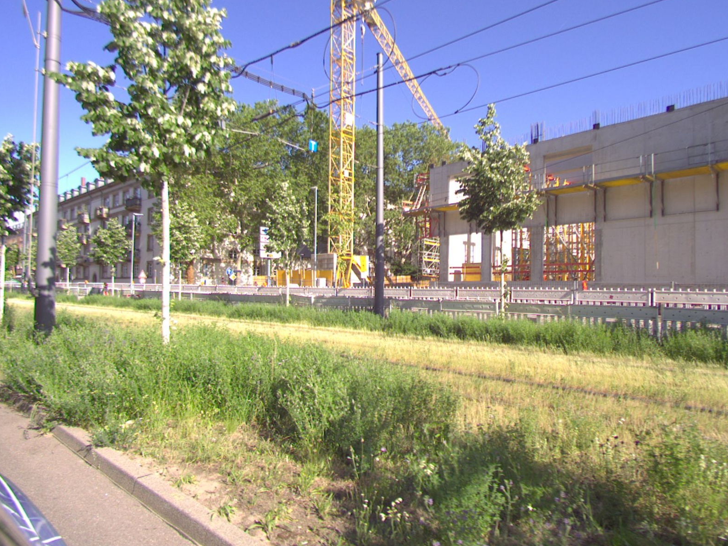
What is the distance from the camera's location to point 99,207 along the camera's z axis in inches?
2694

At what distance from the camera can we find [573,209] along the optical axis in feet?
94.2

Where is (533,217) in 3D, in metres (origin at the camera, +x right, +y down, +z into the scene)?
(4.80, -1.53, 12.88)

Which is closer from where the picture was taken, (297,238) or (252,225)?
(297,238)

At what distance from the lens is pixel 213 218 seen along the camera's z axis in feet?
163

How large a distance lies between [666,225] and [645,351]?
1901 cm

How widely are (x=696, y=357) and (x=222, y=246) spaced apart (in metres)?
57.1

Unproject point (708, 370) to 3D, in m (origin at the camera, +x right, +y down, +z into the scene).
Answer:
(6.11, 1.68, 7.97)

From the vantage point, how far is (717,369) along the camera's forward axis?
822 centimetres

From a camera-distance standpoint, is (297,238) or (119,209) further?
(119,209)

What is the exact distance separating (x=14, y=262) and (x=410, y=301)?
5556 centimetres

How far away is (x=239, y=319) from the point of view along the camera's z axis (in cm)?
1914

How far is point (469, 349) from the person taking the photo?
10.7 meters

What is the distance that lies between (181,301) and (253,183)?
25.9m

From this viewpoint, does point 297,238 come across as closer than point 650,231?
Yes

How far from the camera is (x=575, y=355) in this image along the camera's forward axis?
1007 cm

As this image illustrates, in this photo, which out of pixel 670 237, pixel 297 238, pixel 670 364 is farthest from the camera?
pixel 670 237

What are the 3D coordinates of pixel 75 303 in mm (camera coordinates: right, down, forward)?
(-20623, 2159, 33737)

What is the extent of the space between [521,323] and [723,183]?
62.9 ft

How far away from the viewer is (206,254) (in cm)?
5839

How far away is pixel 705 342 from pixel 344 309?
11417 mm

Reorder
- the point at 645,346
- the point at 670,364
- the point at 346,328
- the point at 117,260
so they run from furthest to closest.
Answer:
the point at 117,260 → the point at 346,328 → the point at 645,346 → the point at 670,364

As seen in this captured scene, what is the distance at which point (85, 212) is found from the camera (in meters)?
73.0
